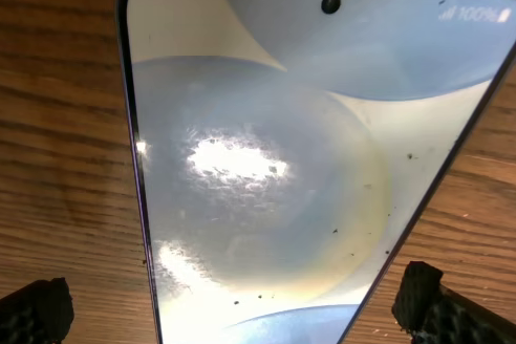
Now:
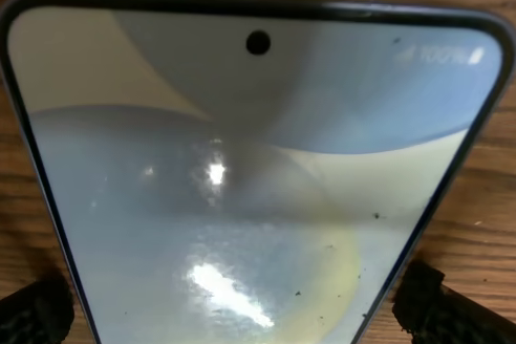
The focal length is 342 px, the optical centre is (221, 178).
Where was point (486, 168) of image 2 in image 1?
[479, 173]
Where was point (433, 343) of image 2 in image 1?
on the gripper
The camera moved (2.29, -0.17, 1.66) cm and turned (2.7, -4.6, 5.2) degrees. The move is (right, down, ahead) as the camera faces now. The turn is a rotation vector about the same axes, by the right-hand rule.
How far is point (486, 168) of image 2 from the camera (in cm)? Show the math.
Match in image 1: (479, 173)
Lens distortion: small
With the camera's turn undone = (479, 173) rotated by (-2.7, 4.6, -5.2) degrees = (524, 163)
Shift in x = 524 − 486 = 38 px
Pixels from centre = 524 − 221 = 303 px
Depth = (focal length × move right − pixels from centre × move ahead) / shift = (342 × 2.29 − 303 × 1.66) / 38 = (783.18 − 502.98) / 38 = 280.2 / 38 = 7.4 cm
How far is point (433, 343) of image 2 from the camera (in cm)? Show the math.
Match in image 1: it moves with the camera, so can't triangulate
Estimated depth ≈ 8.2 cm
